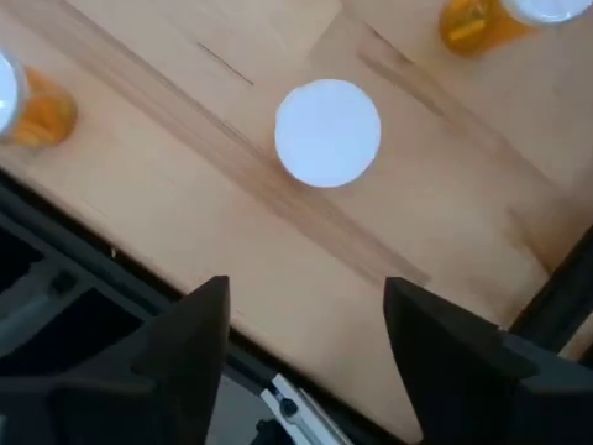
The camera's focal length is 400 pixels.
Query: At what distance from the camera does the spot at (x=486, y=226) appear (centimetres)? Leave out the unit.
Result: 25.2
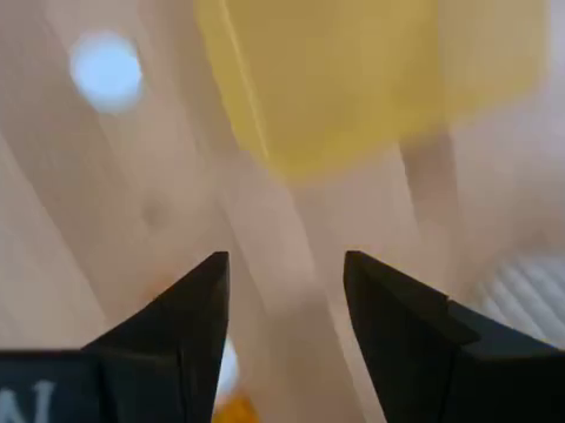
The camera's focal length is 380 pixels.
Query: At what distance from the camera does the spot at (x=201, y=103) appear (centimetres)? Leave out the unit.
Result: 22.1
